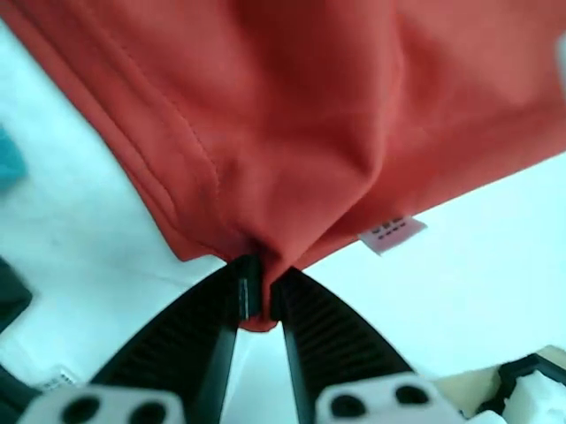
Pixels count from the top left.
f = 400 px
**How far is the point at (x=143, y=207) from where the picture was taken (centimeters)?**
About 13.3 centimeters

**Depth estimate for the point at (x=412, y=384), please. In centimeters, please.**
About 7.8 centimeters

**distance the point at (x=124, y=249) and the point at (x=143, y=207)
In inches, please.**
About 0.7 inches

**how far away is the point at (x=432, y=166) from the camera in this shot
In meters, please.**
About 0.133 meters

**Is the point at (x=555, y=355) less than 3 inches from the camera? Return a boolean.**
False

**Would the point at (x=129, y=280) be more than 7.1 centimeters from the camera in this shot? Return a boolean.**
True

